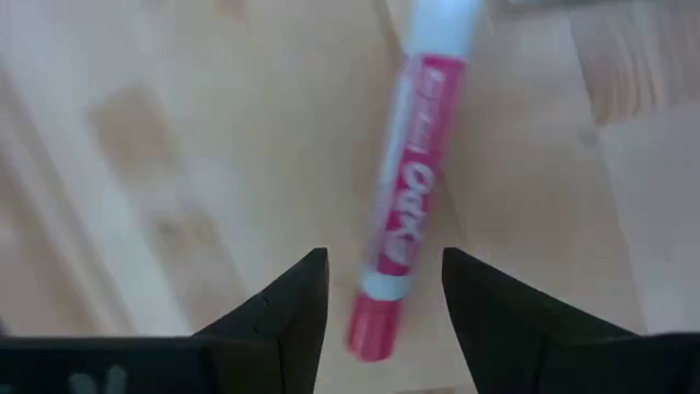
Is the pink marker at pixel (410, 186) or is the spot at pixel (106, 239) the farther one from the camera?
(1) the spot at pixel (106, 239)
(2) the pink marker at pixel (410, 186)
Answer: 1
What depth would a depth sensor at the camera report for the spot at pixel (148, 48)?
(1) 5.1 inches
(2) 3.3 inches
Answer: 1
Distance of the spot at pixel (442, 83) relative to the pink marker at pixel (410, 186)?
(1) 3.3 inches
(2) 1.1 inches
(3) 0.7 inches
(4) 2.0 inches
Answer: 2
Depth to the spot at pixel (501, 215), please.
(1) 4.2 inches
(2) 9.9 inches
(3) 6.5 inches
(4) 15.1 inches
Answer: 1
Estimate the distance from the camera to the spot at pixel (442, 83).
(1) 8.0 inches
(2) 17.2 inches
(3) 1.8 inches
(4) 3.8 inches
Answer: 4
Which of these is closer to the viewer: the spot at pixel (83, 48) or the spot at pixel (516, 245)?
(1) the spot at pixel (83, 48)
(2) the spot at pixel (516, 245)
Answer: 2
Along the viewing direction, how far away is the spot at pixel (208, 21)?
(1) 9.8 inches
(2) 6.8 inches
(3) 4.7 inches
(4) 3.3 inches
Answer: 3
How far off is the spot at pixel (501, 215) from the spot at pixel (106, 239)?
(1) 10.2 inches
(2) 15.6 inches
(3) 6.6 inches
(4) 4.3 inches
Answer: 3
